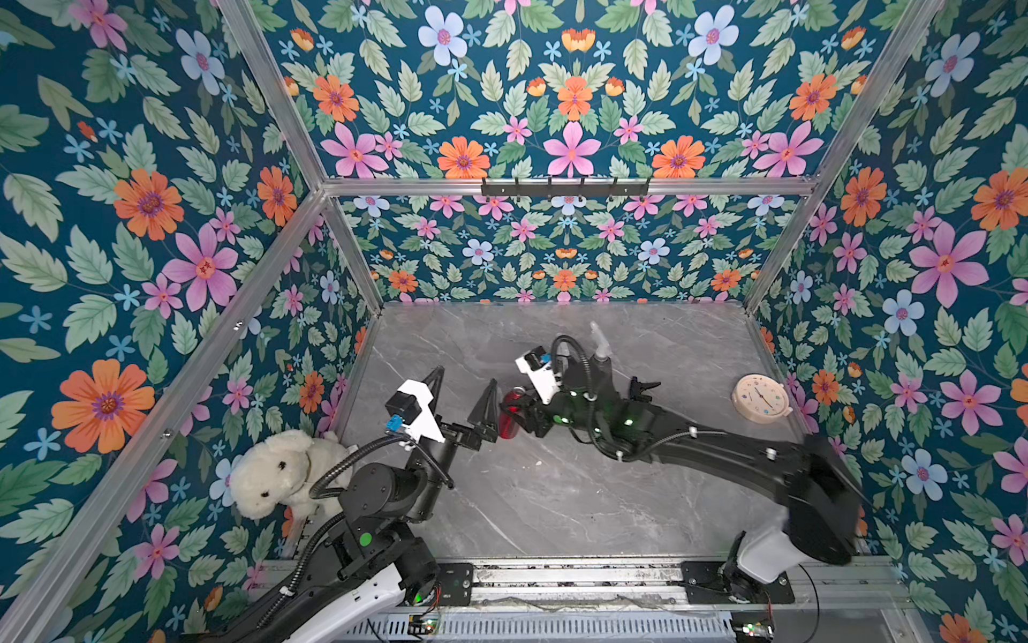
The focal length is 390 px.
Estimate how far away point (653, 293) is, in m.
1.245
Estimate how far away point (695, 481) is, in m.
0.884
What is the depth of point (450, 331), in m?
1.167
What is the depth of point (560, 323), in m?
1.186
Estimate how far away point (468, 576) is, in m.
0.761
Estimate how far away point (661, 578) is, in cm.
76.5
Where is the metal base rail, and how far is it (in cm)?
(478, 601), 74.5 cm
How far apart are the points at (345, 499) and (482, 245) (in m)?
0.799
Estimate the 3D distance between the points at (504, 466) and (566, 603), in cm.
29.7
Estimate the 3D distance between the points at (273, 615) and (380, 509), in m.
0.188
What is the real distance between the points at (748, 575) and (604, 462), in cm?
35.2
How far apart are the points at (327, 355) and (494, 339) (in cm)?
44.1
